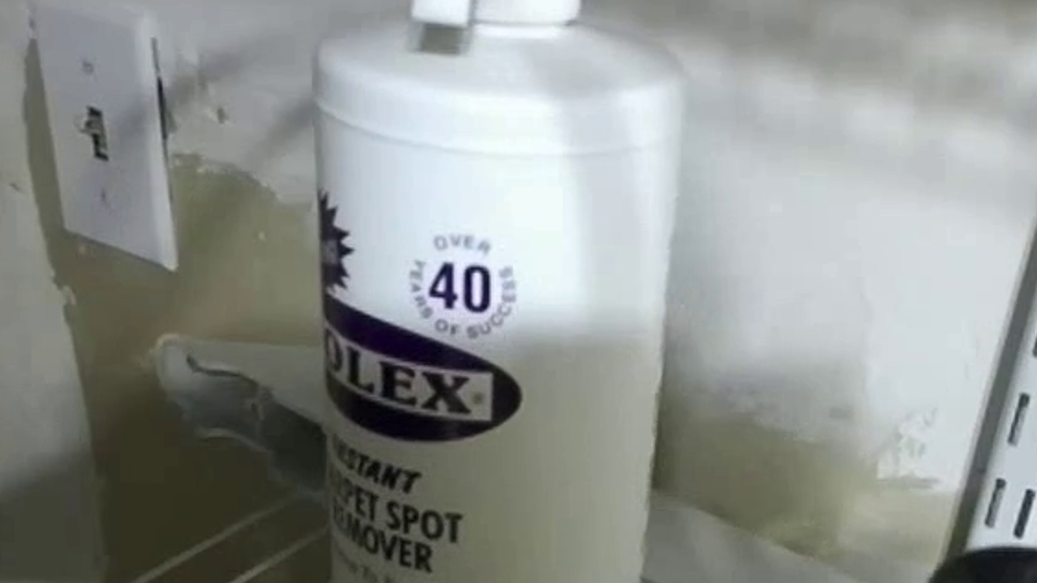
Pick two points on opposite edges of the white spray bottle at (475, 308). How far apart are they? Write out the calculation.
True span ≈ 7.4 cm
Edges: (325, 308), (663, 308)
Span in pixels = 663 − 325 = 338 px
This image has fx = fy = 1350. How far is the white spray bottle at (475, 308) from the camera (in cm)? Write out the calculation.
Depth = focal length × true span ÷ span in pixels = 1350 × 7.4 ÷ 338 = 29.6 cm
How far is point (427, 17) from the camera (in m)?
0.248
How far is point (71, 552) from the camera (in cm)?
76.4
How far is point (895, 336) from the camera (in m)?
0.464
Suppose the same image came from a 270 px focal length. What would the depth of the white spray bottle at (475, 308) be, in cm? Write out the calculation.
Depth = focal length × true span ÷ span in pixels = 270 × 7.4 ÷ 338 = 5.9 cm
